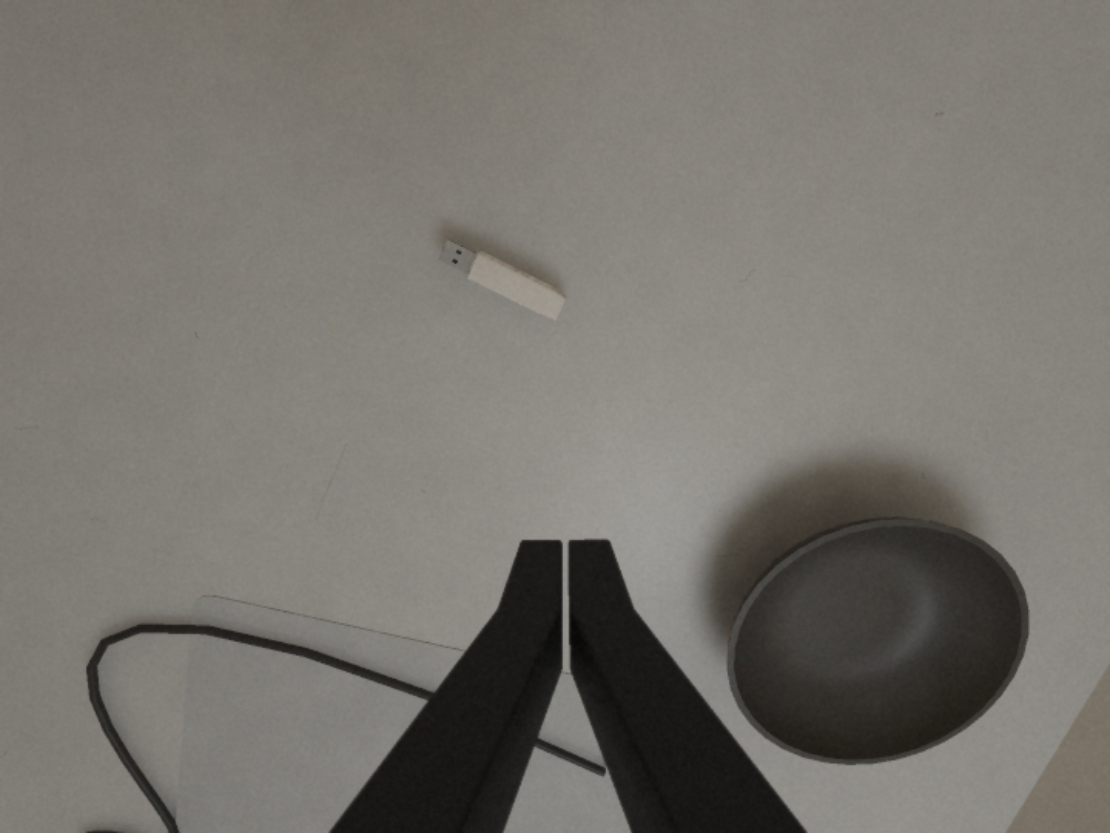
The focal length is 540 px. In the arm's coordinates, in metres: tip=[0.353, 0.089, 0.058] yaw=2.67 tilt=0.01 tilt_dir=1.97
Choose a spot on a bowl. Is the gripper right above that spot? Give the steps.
Bowl: at (876, 640)
Where the gripper would land: (562, 390)
Offset right in the picture ≈ 0.146 m
Offset up in the picture ≈ -0.121 m
Picture right, in the arm's axes = (cos(yaw), sin(yaw)) = (cos(2.67), sin(2.67)) = (-0.891, 0.454)
Picture up, in the arm's axes = (-sin(yaw), cos(yaw)) = (-0.454, -0.891)
Move = offset right × picture right + offset up × picture up = 0.146 × (-0.891, 0.454) + (-0.121) × (-0.454, -0.891) = (-0.075, 0.174) m
Target = tip + move = (0.353, 0.089) + (-0.075, 0.174) = (0.278, 0.263) m
Length of the move = √((-0.075)² + 0.174²) = 0.189 m
Lined up (within 0.02 m)? 0.189 ≥ 0.02, so no
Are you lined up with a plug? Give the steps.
Plug: at (504, 279)
Where the gripper would land: (562, 390)
Offset right in the picture ≈ -0.020 m
Offset up in the picture ≈ 0.045 m
Picture right, in the arm's axes = (cos(yaw), sin(yaw)) = (cos(2.67), sin(2.67)) = (-0.891, 0.454)
Picture up, in the arm's axes = (-sin(yaw), cos(yaw)) = (-0.454, -0.891)
Move = offset right × picture right + offset up × picture up = -0.020 × (-0.891, 0.454) + 0.045 × (-0.454, -0.891) = (-0.003, -0.049) m
Target = tip + move = (0.353, 0.089) + (-0.003, -0.049) = (0.350, 0.040) m
Length of the move = √((-0.003)² + (-0.049)²) = 0.049 m
Lined up (within 0.02 m)? 0.049 ≥ 0.02, so no
